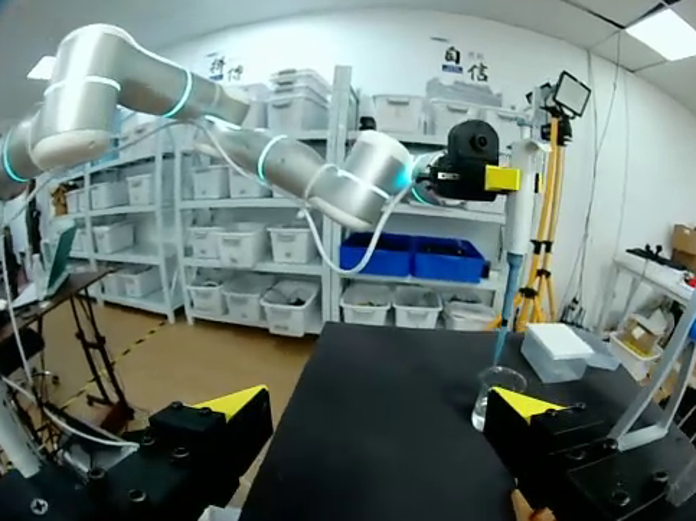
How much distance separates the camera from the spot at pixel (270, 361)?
Approximately 1.78 metres
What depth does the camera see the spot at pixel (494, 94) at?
Approximately 1.88 metres
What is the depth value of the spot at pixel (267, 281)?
Approximately 2.17 metres
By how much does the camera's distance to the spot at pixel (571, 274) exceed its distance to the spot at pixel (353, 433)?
Approximately 1.71 metres
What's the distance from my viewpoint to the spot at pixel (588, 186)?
Approximately 1.87 metres
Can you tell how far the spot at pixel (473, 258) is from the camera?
Approximately 1.82 metres
